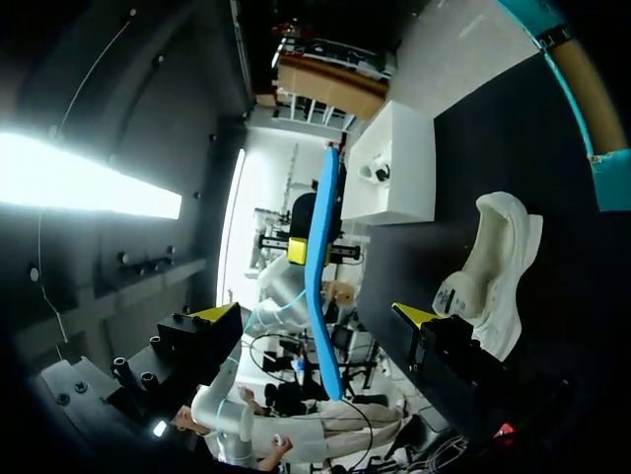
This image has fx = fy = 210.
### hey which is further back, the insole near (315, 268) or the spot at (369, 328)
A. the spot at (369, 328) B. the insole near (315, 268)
A

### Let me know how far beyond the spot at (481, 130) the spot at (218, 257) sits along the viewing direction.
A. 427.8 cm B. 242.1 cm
A

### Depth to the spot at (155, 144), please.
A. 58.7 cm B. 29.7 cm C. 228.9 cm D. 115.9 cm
C

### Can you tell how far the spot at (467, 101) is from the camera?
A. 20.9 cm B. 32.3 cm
B

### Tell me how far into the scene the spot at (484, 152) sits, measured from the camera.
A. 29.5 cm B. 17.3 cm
A

